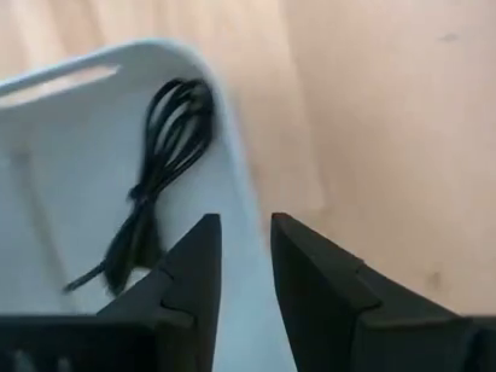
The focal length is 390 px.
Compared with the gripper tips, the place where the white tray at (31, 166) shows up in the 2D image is higher.
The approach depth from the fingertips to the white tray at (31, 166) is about 11.3 centimeters.
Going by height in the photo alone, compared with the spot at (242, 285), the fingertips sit higher.
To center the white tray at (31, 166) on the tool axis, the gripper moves 11.3 centimeters left and 2.3 centimeters down.
